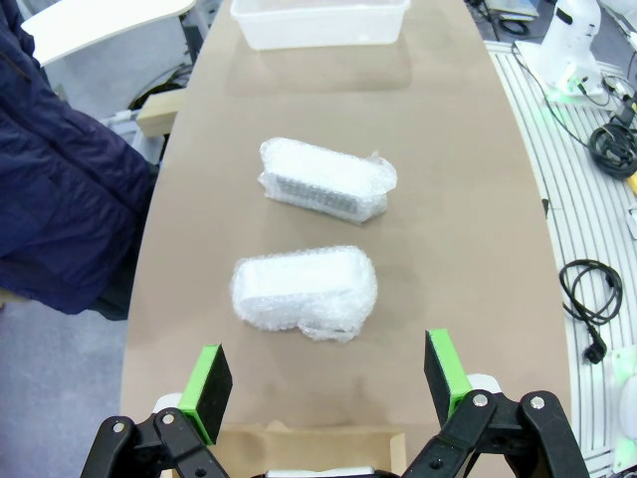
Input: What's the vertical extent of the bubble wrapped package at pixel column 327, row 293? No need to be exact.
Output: I'd say 3 in.
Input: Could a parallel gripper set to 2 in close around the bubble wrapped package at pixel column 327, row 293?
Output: No.
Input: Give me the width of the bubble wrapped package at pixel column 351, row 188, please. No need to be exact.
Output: Looks like 3 in.
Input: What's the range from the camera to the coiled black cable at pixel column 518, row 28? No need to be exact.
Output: The camera is 77 in from the coiled black cable at pixel column 518, row 28.
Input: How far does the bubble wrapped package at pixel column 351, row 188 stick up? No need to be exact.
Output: I'd say 3 in.
